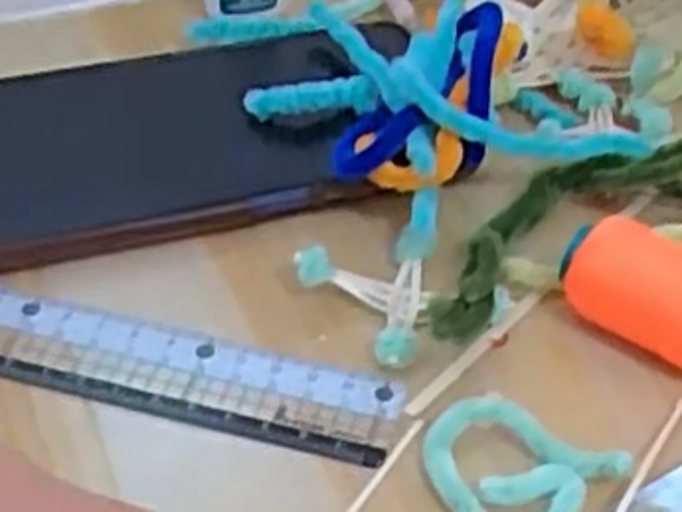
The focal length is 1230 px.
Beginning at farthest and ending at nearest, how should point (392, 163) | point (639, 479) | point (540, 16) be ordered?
1. point (540, 16)
2. point (392, 163)
3. point (639, 479)

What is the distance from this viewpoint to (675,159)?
0.366 meters

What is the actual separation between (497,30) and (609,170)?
2.25 inches

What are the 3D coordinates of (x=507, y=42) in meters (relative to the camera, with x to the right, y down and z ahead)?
(0.055, -0.070, 0.407)

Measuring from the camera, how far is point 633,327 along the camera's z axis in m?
0.333

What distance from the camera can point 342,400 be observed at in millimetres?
329

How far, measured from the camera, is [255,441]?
1.042 ft

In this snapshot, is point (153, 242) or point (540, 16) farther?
point (540, 16)

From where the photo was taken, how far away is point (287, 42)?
42.5 centimetres

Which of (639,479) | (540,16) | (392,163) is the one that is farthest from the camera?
(540,16)

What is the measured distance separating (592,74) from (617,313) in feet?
0.405

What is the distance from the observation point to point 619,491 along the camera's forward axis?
12.00 inches

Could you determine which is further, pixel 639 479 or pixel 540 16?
pixel 540 16

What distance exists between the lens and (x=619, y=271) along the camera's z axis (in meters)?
0.332

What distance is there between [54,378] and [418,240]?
0.108m

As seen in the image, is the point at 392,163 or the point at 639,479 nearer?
the point at 639,479

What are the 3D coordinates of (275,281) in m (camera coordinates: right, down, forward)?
(-0.019, 0.008, 0.361)

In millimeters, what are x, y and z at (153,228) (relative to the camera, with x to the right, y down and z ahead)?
(-53, -8, 361)

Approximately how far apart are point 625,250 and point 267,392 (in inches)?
4.10

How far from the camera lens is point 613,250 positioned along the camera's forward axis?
33.4cm

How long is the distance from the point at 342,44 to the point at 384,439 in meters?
0.152

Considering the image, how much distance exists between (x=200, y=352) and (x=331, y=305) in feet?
0.134

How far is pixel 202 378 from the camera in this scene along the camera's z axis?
32.9 centimetres
